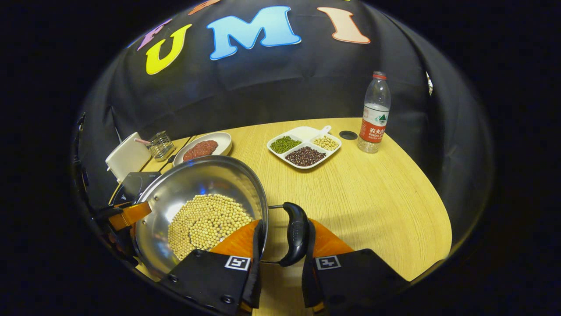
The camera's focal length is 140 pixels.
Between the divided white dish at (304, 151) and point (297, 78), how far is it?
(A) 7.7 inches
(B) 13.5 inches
B
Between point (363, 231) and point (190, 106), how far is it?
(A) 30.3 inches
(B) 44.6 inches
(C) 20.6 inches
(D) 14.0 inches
A
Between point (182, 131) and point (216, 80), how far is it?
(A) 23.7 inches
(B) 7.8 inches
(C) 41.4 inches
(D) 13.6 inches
D
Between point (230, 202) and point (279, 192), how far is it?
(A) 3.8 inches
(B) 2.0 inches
A
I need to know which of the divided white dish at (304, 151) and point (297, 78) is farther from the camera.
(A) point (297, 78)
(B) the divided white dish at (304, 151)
A
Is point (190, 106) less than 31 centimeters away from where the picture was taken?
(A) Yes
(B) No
B
